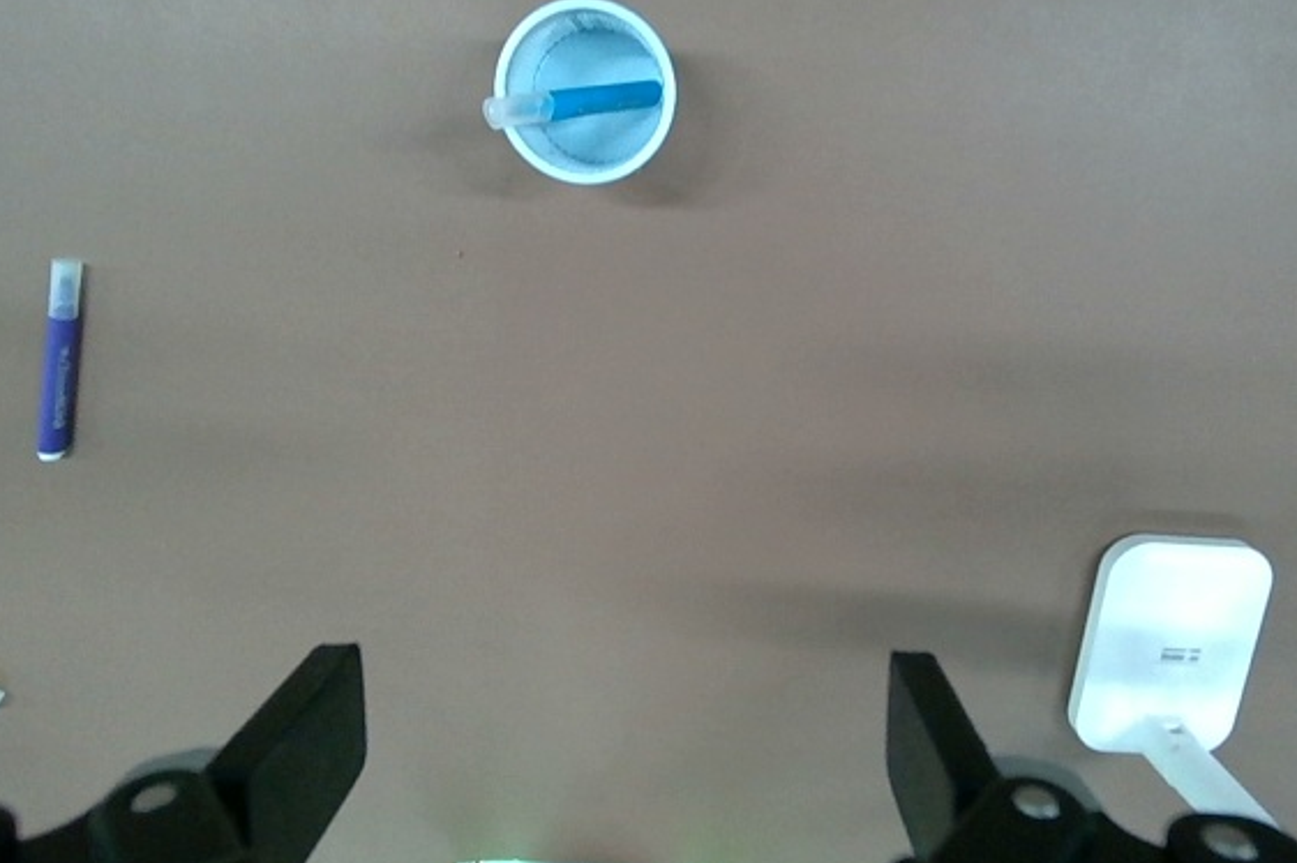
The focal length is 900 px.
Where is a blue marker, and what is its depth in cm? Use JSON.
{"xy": [65, 308], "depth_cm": 54.8}
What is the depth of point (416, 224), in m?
0.552
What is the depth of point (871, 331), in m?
0.578
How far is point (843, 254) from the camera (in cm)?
56.5
